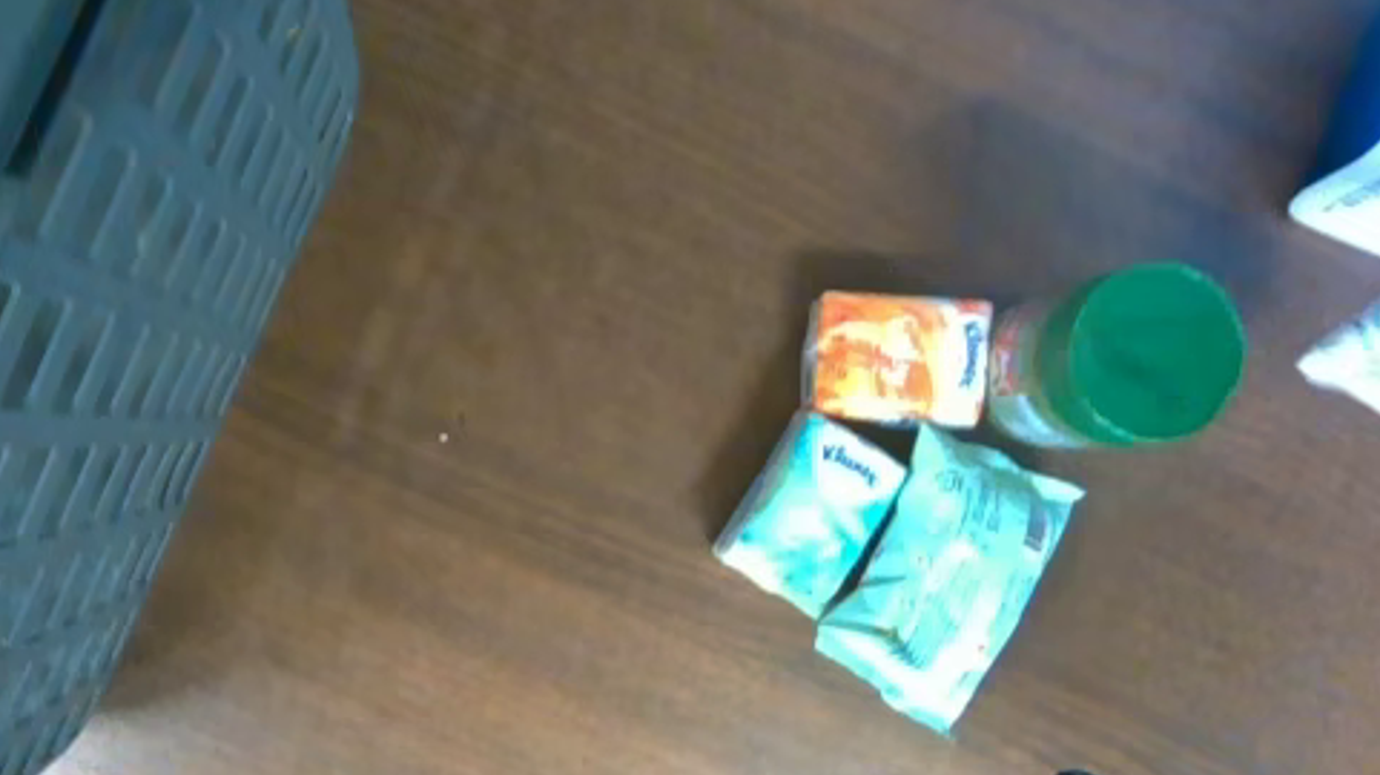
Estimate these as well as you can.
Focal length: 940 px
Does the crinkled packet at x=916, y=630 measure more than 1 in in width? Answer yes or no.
Yes.
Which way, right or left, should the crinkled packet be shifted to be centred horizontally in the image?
Left.
